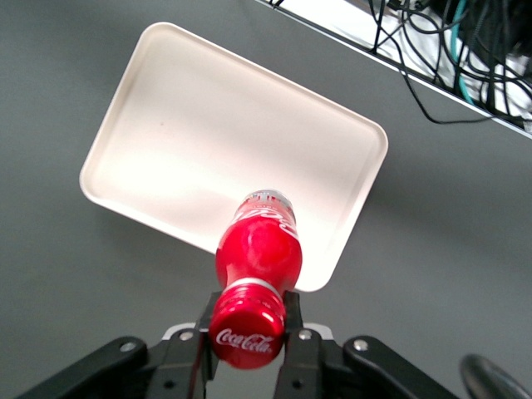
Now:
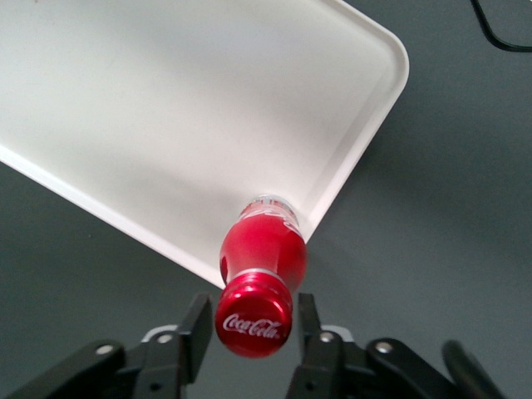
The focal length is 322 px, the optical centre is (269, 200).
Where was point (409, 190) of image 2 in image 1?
[397, 210]
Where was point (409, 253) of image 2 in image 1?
[402, 247]
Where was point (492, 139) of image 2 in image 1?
[439, 174]
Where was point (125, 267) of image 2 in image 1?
hidden
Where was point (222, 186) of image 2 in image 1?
hidden
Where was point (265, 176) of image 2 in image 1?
[312, 213]
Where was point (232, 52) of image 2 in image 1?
[285, 142]
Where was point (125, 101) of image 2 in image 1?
[224, 178]
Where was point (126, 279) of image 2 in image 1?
hidden
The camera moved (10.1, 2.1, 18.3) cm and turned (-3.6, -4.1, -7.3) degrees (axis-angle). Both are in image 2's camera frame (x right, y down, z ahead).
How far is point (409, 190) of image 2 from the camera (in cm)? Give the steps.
In image 1: (397, 210)
Lens distortion: small
Without the rotation = (397, 210) rotated by (3.6, 4.1, 7.3) degrees = (423, 208)
Parallax in y = 208 − 190 = 18 px
Pixels from centre = 208 − 200 = 8 px
Depth = (focal length × move down − pixels from centre × move ahead) ÷ parallax = (322 × 2.1 − 8 × 18.3) ÷ 18 = (676.2 − 146.4) ÷ 18 = 529.8 ÷ 18 = 29.4 cm
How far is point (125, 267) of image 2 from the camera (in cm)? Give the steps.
In image 1: hidden, so can't triangulate
Depth ≈ 29.8 cm
